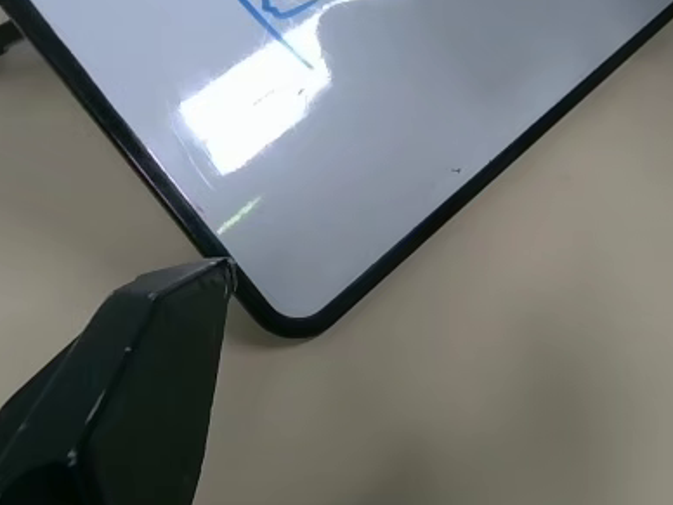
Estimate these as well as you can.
the surface at <186, 273> further from lens than the surface at <120, 35> -> No.
the surface at <264, 117> further from lens than the surface at <202, 413> -> Yes.
the surface at <455, 141> further from lens than the surface at <174, 308> -> Yes.
What distance is the surface at <181, 271> from the camera at? -> ~0.096 meters.
